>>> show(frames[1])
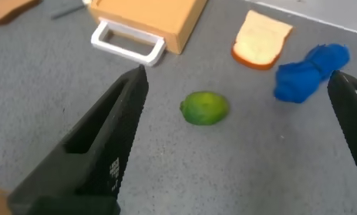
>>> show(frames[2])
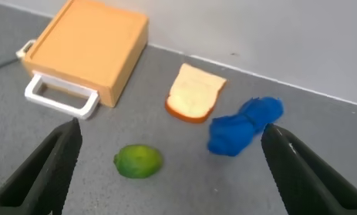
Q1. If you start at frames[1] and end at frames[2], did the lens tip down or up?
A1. Up

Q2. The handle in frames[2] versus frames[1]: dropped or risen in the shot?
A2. Dropped

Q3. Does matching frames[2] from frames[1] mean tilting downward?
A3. No

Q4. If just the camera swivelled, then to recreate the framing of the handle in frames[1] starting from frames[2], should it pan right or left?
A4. Left

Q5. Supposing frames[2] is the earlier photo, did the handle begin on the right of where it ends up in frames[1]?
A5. No

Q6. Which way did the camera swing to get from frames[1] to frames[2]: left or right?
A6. Right

